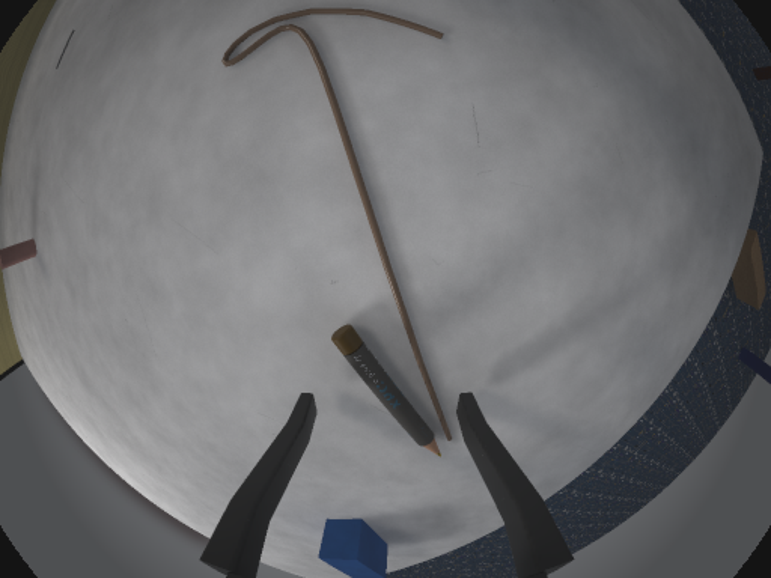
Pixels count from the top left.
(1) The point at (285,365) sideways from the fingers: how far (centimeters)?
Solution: Left 6.4 centimeters
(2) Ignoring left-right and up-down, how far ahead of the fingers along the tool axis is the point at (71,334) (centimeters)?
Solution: Approximately 3.3 centimeters
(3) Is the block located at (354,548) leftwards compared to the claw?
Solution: Yes
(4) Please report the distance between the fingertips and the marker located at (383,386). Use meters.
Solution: Approximately 0.015 meters
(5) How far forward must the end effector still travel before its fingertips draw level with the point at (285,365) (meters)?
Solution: Approximately 0.017 meters
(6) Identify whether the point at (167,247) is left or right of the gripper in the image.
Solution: Left
